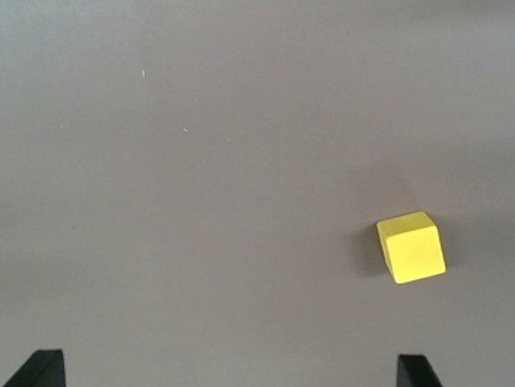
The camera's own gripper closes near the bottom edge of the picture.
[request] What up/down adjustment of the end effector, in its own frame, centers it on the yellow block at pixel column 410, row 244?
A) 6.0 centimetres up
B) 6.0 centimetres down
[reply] B
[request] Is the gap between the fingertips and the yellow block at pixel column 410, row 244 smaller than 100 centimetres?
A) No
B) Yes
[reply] B
